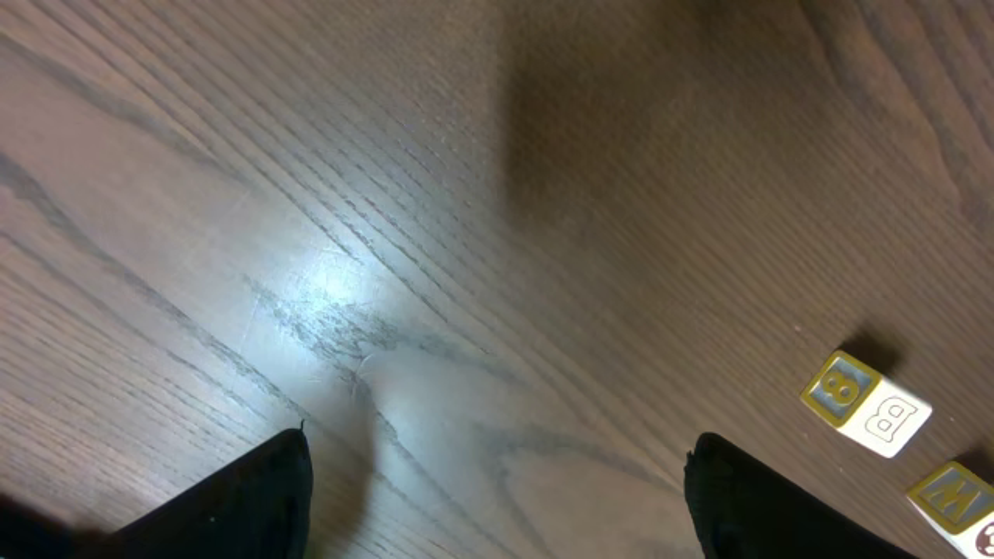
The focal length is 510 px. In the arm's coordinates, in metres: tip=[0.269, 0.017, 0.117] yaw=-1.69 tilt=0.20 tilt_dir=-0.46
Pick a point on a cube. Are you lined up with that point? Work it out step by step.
Cube: pixel (875, 412)
Spot straight below the gripper: (479, 281)
Error right in the image ≈ 0.165 m
Error up in the image ≈ -0.049 m
Image right, in the arm's axes = (cos(yaw), sin(yaw)) = (cos(-1.69), sin(-1.69)) = (-0.119, -0.993)
Image up, in the arm's axes = (-sin(yaw), cos(yaw)) = (0.993, -0.119)
Move = error right · image right + error up · image up = 0.165 · (-0.119, -0.993) + (-0.049) · (0.993, -0.119) = (-0.068, -0.158) m
Goal = tip + move = (0.269, 0.017) + (-0.068, -0.158) = (0.201, -0.141) m
Distance to move = √((-0.068)² + (-0.158)²) = 0.172 m
Lined up (within 0.02 m)? 0.172 ≥ 0.02, so no
